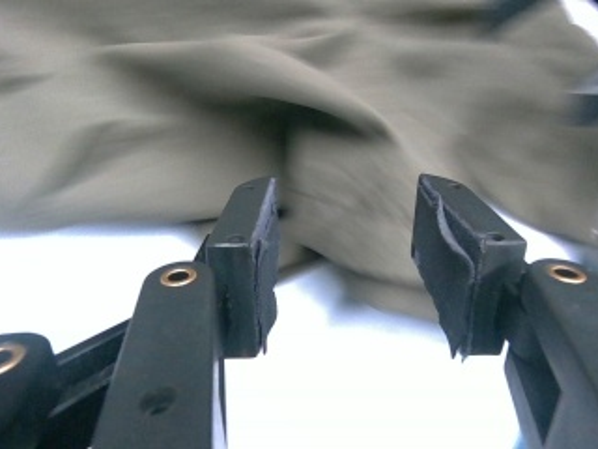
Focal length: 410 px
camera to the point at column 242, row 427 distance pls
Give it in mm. Roughly 142 mm.
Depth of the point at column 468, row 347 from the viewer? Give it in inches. The depth is 3 in.
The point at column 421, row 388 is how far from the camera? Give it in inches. I'd say 7 in.
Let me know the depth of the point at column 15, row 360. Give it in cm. It's roughly 6 cm from the lens.
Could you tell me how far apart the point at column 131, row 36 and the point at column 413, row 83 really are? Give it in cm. Straight line: 16 cm.
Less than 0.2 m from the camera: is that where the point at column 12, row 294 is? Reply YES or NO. YES.
